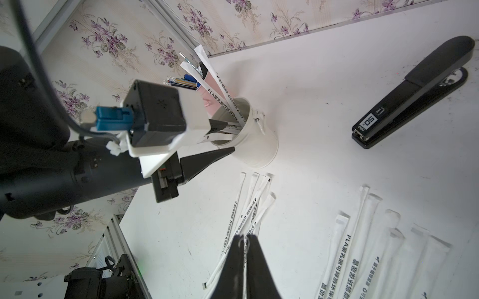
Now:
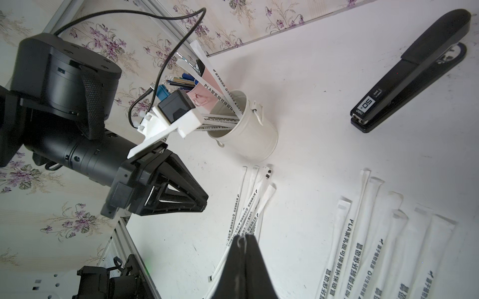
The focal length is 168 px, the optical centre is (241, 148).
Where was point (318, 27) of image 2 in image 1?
[323, 37]
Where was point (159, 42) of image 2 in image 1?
[161, 40]
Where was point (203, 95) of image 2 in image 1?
[205, 97]
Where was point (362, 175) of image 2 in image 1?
[361, 191]
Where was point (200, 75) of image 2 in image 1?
[203, 77]
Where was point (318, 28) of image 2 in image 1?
[323, 38]
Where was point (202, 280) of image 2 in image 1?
[197, 286]
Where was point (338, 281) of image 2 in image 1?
[334, 296]
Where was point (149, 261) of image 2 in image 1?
[142, 262]
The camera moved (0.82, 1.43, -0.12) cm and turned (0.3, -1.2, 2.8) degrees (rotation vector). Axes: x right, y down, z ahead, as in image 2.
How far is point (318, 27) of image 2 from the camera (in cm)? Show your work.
Match in image 1: (323, 37)
Lens distortion: small, but non-square pixels can throw off triangulation
Depth ≈ 39.8 cm
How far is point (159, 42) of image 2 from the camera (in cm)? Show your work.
Match in image 1: (161, 40)
Lens distortion: small, but non-square pixels can throw off triangulation
Depth ≈ 67.8 cm
